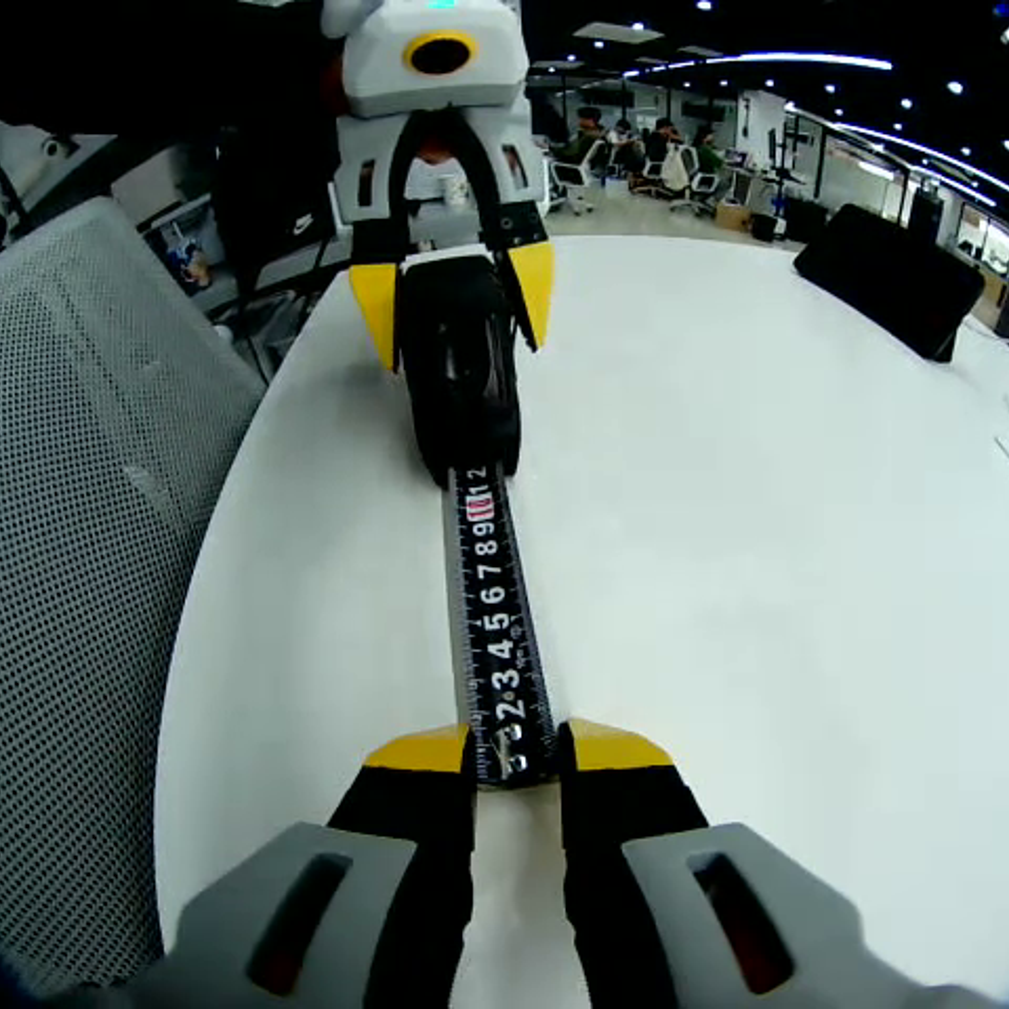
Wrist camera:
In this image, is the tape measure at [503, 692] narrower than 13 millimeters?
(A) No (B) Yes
A
